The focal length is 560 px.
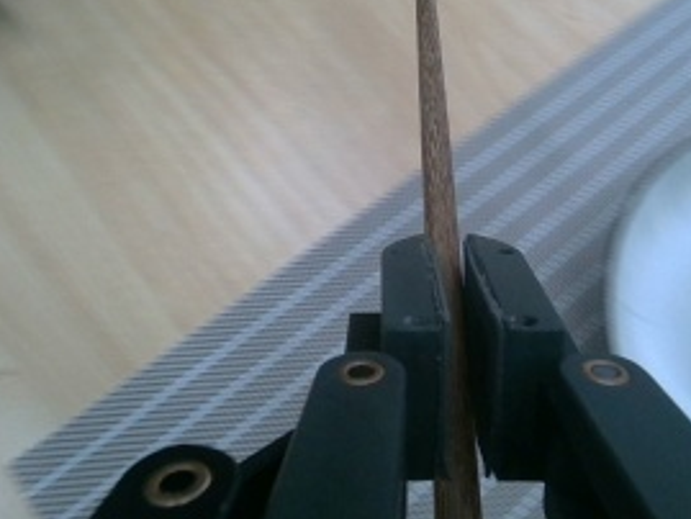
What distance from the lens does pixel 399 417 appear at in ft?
0.21

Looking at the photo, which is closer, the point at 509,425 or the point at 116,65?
the point at 509,425

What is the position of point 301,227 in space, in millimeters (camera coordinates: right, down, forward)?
(-16, -12, 215)

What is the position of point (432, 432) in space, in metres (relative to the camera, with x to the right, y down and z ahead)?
(0.012, 0.024, 0.077)

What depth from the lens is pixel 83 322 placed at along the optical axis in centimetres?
20.3

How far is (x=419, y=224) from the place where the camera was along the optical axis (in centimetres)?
21.4

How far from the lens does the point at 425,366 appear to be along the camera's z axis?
77 mm

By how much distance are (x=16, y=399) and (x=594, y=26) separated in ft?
0.93

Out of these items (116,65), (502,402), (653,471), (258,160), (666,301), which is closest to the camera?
(653,471)

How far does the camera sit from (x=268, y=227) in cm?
21.6

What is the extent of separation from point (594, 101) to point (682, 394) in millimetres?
130

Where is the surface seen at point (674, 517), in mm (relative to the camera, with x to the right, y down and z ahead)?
(29, 23, 47)

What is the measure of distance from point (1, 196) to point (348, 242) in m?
0.14

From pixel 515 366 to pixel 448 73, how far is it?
7.79 inches

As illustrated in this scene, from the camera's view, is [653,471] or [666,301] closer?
[653,471]

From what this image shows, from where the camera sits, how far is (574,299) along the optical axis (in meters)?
0.20

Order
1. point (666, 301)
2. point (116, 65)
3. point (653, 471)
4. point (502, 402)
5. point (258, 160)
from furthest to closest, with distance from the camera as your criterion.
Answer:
point (116, 65)
point (258, 160)
point (666, 301)
point (502, 402)
point (653, 471)

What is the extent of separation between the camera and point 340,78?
0.806 ft

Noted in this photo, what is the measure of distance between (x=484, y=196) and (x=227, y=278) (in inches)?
4.07

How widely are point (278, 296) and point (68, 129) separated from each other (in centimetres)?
11.7

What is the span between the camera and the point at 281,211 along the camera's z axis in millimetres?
218

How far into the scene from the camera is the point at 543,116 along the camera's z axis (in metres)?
0.23
